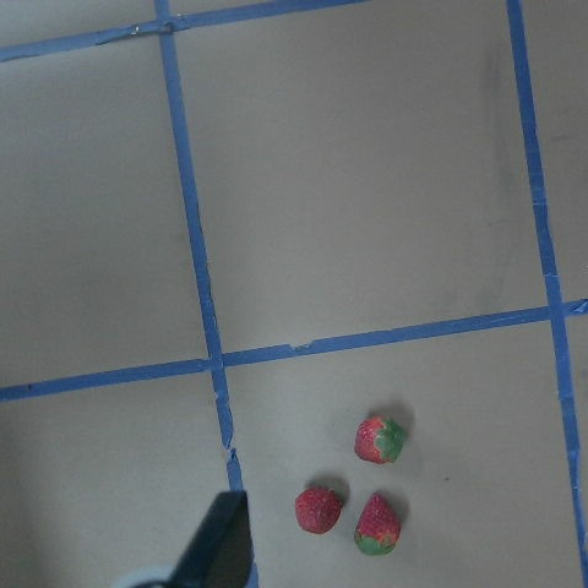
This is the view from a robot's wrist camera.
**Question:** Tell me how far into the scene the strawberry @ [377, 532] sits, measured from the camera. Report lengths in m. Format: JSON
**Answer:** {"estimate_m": 0.379}

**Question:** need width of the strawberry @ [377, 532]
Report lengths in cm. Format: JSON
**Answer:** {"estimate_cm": 2.9}

